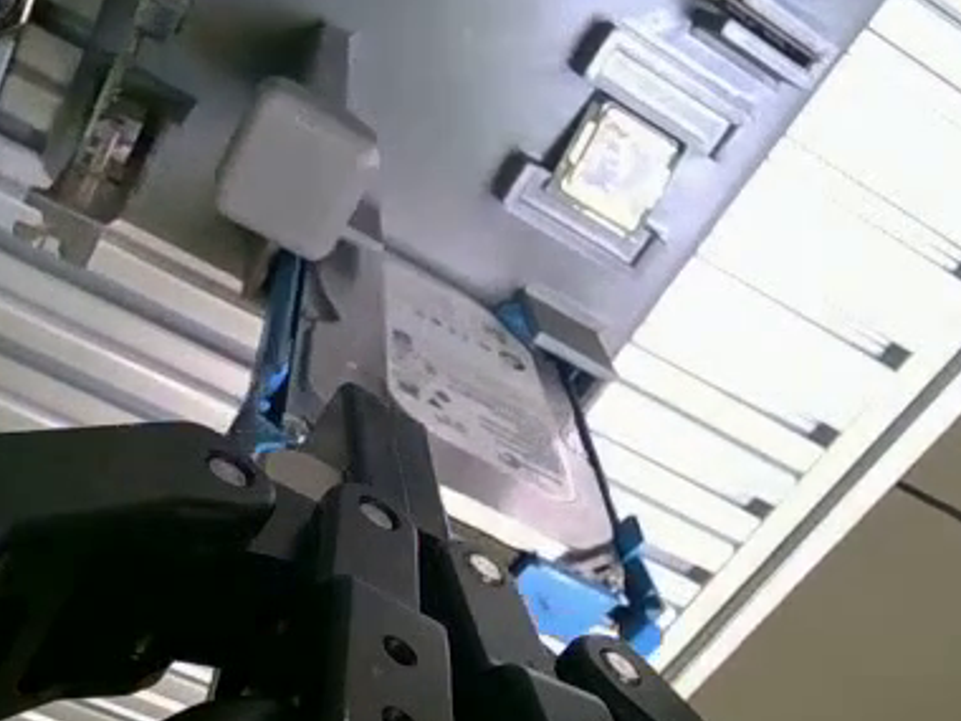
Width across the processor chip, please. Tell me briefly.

The physical width of the processor chip comes out to 3.6 centimeters.

